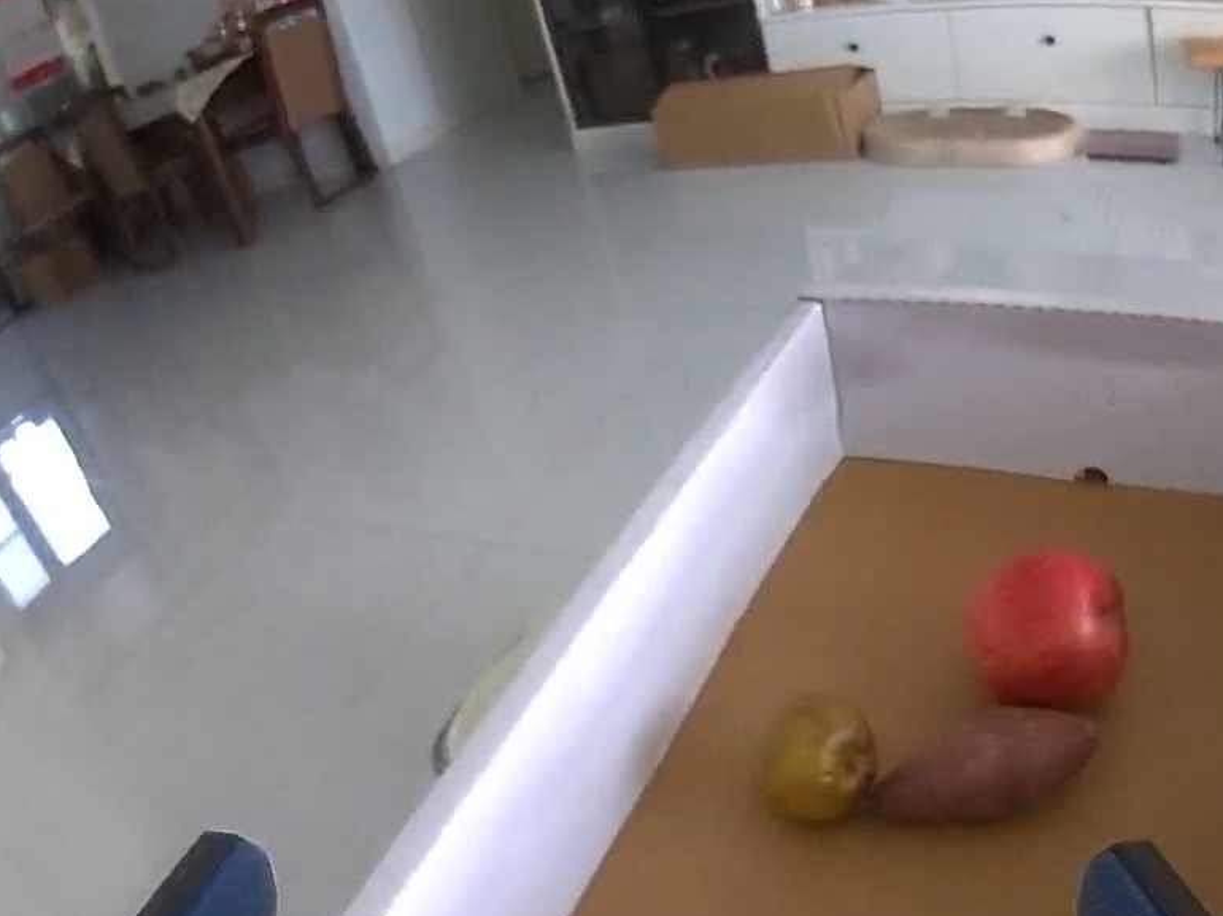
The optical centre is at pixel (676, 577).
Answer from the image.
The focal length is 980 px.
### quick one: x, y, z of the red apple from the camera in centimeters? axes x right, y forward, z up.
13.9, 34.2, -2.6

